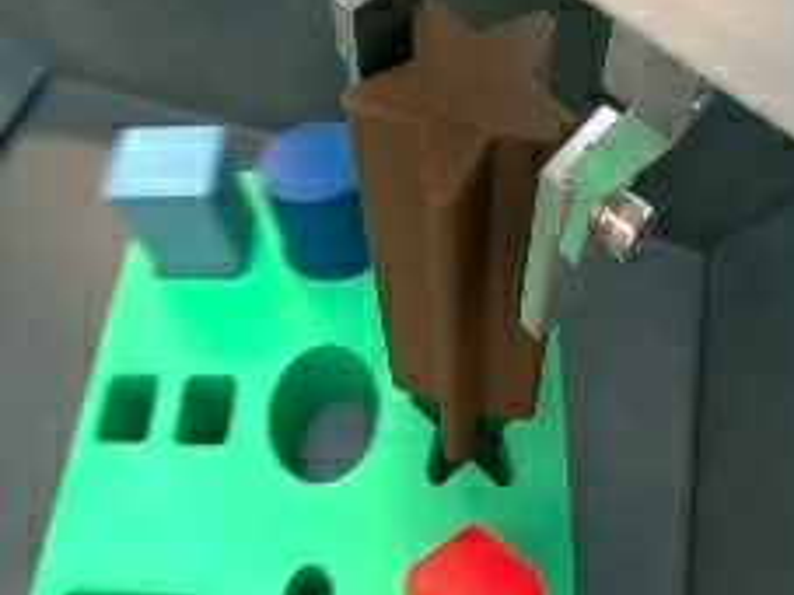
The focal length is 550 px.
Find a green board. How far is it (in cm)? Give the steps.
Position in the image: (183, 505)
Edges: (68, 470), (564, 470)
Apparent size = 564 - 68 = 496 px
Actual size ≈ 22.8 cm
Distance from the camera = focal length * actual size / apparent size = 550 * 22.8 / 496 = 25.3 cm
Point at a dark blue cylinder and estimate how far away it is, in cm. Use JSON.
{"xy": [309, 173], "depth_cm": 24.6}
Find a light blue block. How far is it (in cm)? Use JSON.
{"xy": [180, 194], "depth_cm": 24.4}
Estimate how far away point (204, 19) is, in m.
0.353
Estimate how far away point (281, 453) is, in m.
0.267
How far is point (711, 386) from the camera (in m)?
0.298
